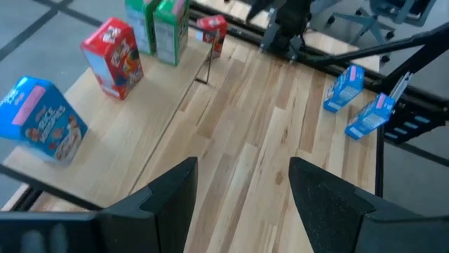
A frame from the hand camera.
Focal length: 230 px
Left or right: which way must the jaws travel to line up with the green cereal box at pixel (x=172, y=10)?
Pretty sure it's left.
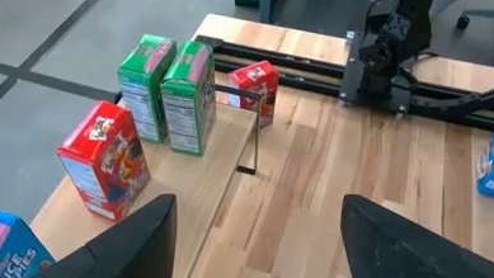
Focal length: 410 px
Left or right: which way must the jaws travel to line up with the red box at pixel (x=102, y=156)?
Pretty sure it's left.
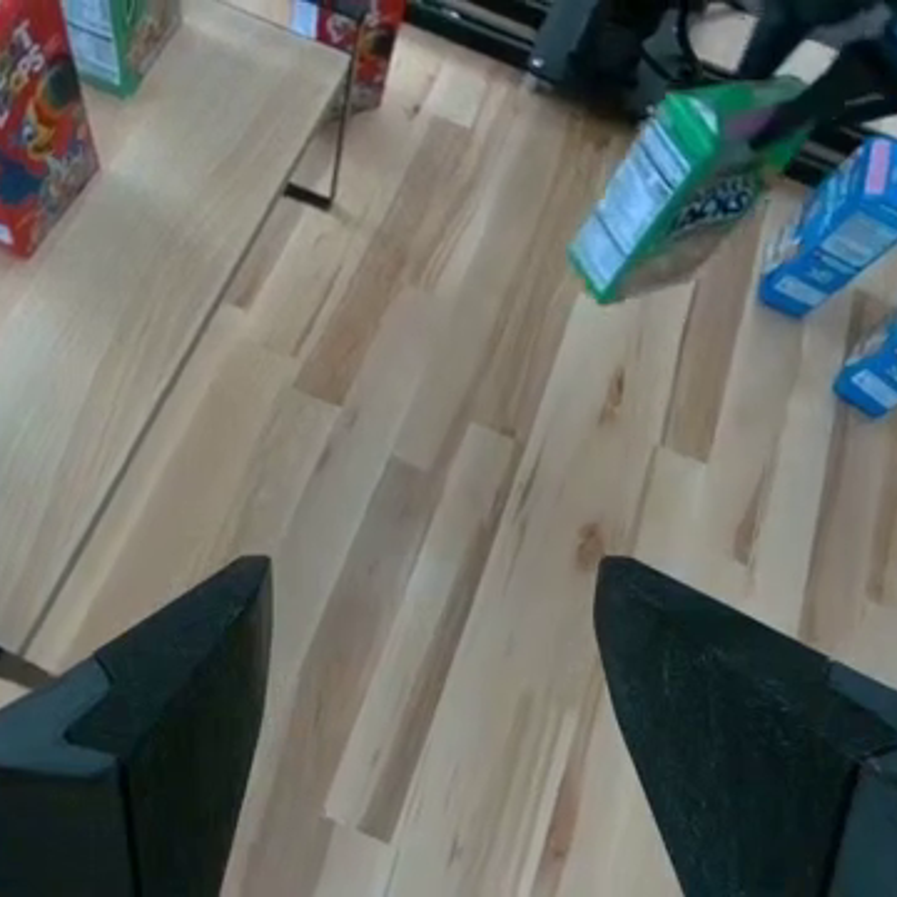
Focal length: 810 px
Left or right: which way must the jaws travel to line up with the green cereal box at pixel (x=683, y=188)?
Pretty sure it's right.
